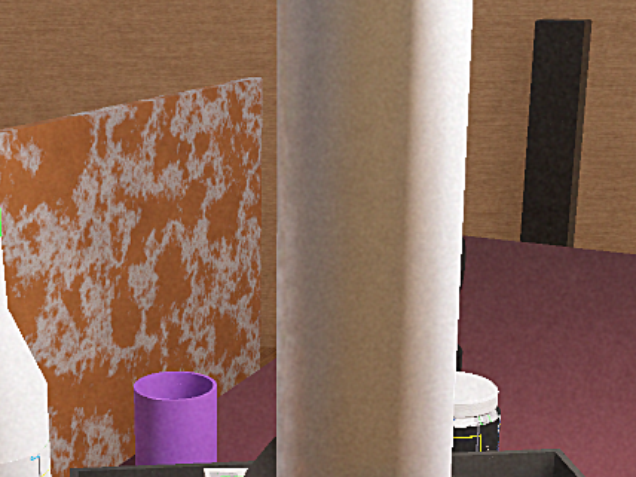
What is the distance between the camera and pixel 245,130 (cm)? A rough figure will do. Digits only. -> 202
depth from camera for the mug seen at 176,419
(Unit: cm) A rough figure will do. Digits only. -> 101
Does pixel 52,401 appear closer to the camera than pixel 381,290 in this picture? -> nope
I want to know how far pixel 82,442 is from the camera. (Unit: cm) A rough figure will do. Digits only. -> 165
